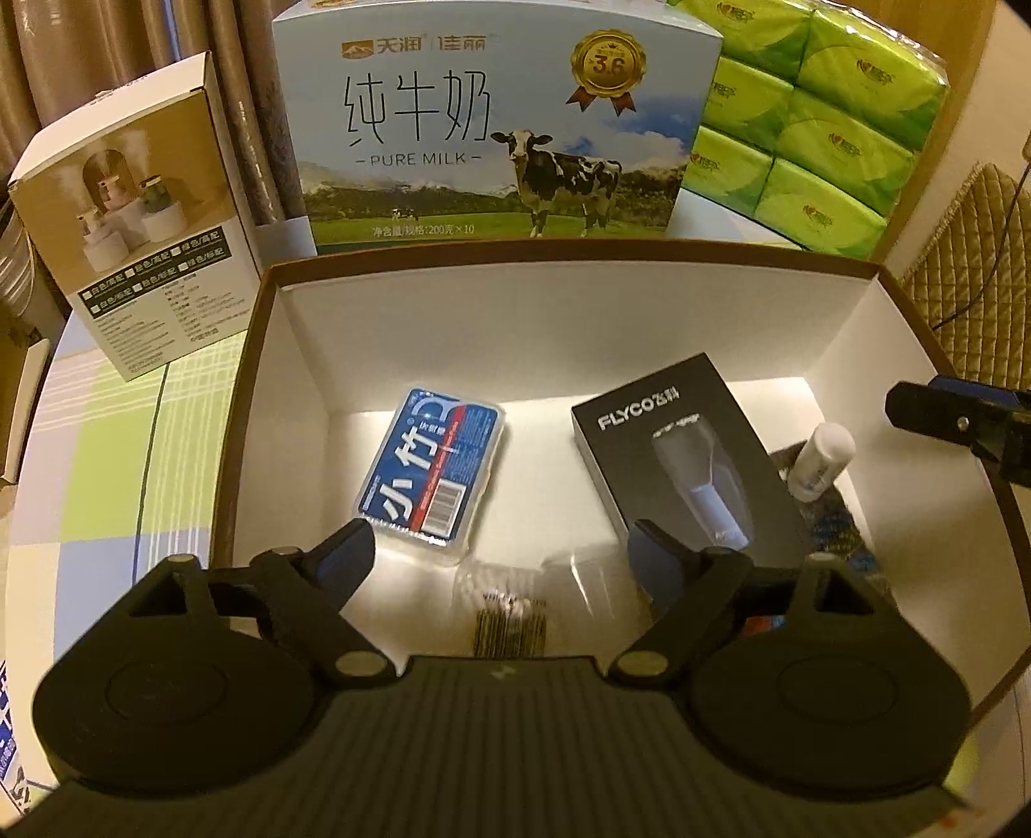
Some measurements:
Before I do anything, I need to know how wide the blue card pack at (430, 468) is. Answer in centimetres. Roughly is fine.
=> 5 cm.
What depth would a depth sensor at the camera report for the blue card pack at (430, 468)? Answer in centimetres. Roughly is fine.
=> 21 cm.
depth of the black FLYCO box at (677, 458)
Answer in centimetres. Roughly is fine.
=> 20 cm.
Please tell me whether the blue milk carton at (497, 123) or the small white humidifier box at (136, 213) is farther from the camera.
=> The blue milk carton.
